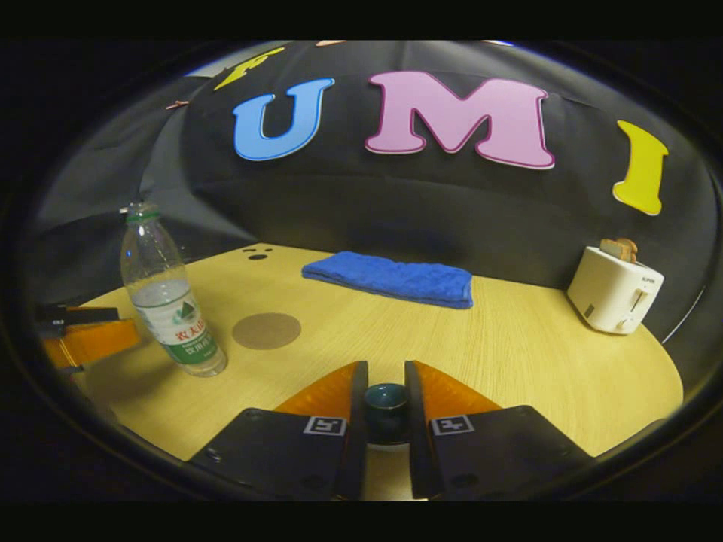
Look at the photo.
### Which one is more in the foreground, the teal cup at (385, 397) or pixel (200, 258)? Return JSON.
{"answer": "teal cup at (385, 397)"}

### Checking: how far is pixel (370, 160) from my camera right now in centimetres? No need to be exact. Return JSON.
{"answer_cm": 47}

### Pixel (511, 171) is how far from the camera in centimetres? No need to be exact. Return JSON.
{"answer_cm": 37}

### Please estimate how far the teal cup at (385, 397) lies from pixel (511, 171). (in centimetres) No need to be exact. Return JSON.
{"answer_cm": 49}

### camera-to-pixel (190, 201) minus camera-to-pixel (366, 311) in centimetres? No need to be exact. Return JSON.
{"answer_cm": 18}

